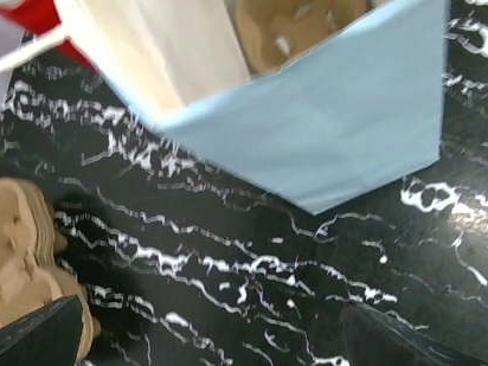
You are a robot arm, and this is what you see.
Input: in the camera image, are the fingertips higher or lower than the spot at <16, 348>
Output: The fingertips are higher in the camera image.
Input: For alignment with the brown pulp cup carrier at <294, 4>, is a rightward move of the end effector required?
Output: yes
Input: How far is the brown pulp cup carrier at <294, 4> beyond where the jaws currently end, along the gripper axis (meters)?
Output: It's 0.364 meters.
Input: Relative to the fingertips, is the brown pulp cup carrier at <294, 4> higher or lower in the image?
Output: The brown pulp cup carrier at <294, 4> is higher in the image.
